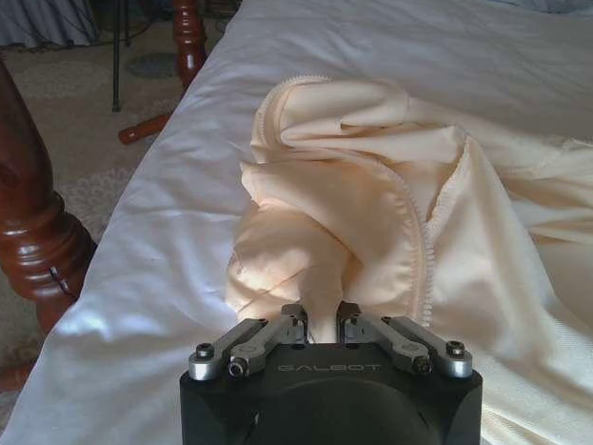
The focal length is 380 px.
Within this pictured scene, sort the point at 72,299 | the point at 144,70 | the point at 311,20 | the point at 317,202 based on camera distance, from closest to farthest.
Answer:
the point at 317,202
the point at 72,299
the point at 311,20
the point at 144,70

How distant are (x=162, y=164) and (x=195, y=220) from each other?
94 millimetres

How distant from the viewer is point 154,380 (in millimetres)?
197

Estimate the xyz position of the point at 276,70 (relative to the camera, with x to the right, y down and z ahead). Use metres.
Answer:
(-0.027, -0.203, 0.499)

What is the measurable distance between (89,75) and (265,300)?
212.3 cm

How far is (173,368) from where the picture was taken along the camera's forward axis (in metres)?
0.20

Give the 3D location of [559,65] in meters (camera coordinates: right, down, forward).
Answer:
(0.423, -0.253, 0.600)

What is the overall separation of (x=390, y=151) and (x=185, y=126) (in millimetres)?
222

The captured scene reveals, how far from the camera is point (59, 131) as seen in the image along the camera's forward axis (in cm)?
150.3

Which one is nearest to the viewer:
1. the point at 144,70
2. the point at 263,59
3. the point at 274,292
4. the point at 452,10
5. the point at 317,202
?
the point at 274,292

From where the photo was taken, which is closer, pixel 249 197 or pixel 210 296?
pixel 210 296

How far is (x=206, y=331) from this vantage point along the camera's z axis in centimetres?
22.2

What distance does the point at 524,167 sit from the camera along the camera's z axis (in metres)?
0.32

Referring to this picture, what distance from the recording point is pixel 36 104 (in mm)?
1650

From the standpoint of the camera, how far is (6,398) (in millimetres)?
778

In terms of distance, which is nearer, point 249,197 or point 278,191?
point 278,191

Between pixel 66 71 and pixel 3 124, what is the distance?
1953mm

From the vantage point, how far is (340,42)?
584 millimetres

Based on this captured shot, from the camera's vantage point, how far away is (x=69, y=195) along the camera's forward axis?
122.5 cm

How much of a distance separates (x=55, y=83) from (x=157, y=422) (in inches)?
83.02

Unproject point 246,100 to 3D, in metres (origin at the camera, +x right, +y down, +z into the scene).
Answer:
(-0.057, -0.138, 0.425)

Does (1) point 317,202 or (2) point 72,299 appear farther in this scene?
(2) point 72,299

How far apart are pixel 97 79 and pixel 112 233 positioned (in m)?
1.94
